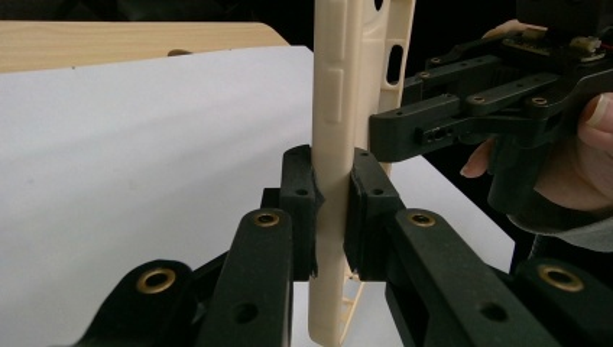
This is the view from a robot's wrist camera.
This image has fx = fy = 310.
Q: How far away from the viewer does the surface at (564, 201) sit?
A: 209 mm
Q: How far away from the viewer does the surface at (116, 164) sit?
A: 260 mm
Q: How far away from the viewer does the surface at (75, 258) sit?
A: 206 mm
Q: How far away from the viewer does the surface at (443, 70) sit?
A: 173 mm
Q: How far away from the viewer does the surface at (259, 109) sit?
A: 399 mm
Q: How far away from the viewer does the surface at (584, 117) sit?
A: 140 mm
